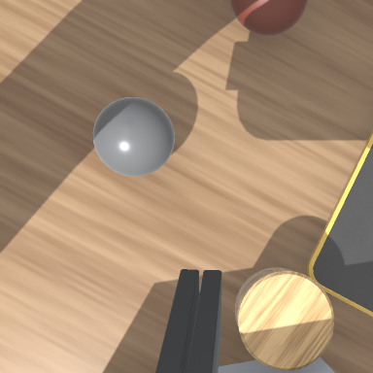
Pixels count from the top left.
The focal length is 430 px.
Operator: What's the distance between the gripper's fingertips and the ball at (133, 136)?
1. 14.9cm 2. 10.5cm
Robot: 2. 10.5cm
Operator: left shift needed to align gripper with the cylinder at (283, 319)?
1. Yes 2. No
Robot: 2. No
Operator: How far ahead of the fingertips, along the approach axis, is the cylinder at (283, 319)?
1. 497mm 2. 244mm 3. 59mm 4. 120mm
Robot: 3. 59mm
